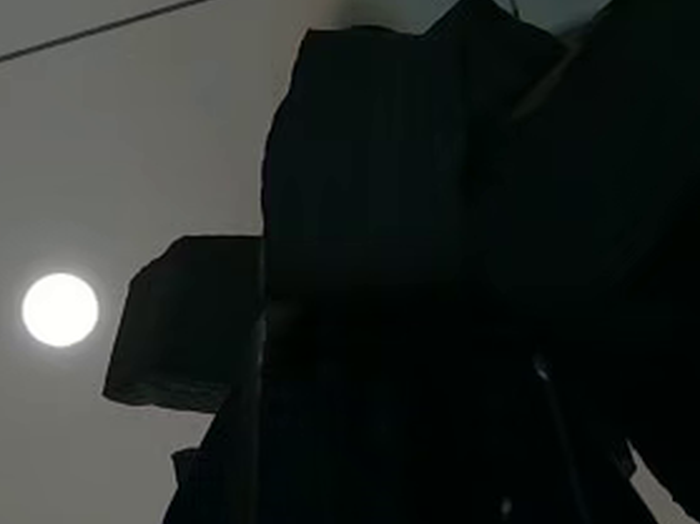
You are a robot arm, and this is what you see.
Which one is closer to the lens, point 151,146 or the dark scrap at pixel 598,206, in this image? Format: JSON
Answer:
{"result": "dark scrap at pixel 598,206"}
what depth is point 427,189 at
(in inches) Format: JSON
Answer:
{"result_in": 3.6}
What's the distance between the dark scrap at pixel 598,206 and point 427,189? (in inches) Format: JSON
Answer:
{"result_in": 0.6}
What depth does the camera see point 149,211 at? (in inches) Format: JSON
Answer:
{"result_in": 24.9}
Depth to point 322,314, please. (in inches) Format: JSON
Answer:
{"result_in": 3.5}
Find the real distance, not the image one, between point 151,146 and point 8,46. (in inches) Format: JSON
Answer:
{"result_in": 4.1}
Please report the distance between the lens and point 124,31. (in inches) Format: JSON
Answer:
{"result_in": 23.7}
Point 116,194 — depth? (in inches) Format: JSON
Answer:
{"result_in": 24.6}
